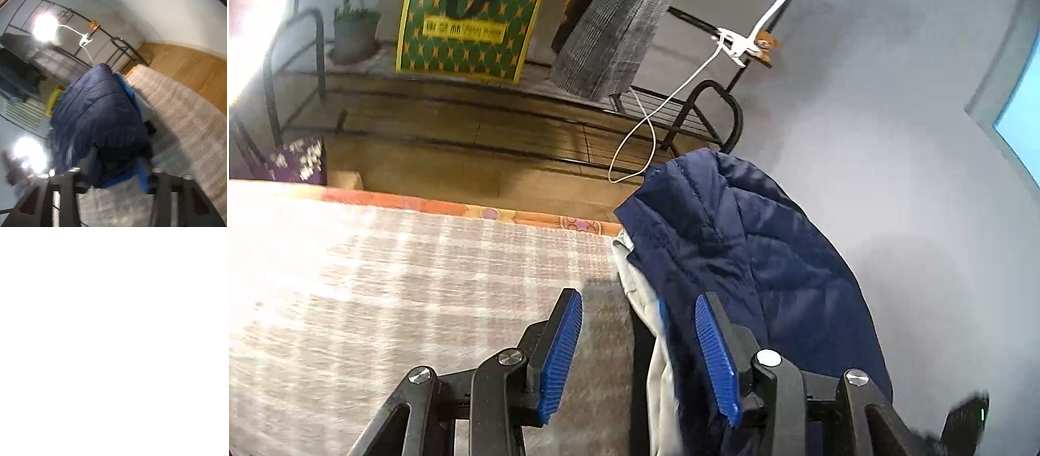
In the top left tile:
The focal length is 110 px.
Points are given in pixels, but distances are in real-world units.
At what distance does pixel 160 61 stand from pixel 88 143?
905 mm

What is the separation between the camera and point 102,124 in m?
0.11

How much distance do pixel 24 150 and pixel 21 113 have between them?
16.34 inches

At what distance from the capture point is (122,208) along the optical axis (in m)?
0.15

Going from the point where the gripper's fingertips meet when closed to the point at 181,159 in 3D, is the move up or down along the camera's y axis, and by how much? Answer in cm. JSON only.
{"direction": "down", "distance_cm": 2.5}

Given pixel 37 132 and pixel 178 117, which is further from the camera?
pixel 37 132

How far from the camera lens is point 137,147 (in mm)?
99

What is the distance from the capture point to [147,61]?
2.921ft

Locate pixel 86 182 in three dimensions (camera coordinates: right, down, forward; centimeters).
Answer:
(-1.9, 4.8, 6.2)

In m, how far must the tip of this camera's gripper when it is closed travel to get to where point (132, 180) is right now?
0.10

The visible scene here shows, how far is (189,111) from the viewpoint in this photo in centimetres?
15.9

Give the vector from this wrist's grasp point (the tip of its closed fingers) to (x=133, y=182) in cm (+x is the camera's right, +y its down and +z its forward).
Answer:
(3.6, 8.5, 4.4)

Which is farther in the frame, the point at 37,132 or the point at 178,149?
the point at 37,132

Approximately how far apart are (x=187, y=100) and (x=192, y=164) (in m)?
0.12

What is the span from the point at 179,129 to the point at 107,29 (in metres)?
1.26

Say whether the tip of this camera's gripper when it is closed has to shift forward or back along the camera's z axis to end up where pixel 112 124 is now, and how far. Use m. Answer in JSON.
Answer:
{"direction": "back", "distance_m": 0.023}

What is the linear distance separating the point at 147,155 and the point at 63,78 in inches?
29.30

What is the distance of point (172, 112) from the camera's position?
188mm

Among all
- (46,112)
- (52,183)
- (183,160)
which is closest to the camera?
(52,183)

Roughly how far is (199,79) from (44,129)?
1499mm

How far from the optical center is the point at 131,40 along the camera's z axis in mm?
1066

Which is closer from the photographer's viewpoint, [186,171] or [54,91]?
[186,171]

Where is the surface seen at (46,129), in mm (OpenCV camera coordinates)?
(-800, 180, 1089)

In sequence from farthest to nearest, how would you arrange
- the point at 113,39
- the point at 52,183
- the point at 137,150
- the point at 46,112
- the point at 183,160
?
the point at 46,112
the point at 113,39
the point at 183,160
the point at 137,150
the point at 52,183

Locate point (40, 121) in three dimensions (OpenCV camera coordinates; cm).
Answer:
(-82.8, 7.8, 100.0)

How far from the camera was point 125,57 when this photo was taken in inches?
41.37

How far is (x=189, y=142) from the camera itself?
0.14 meters
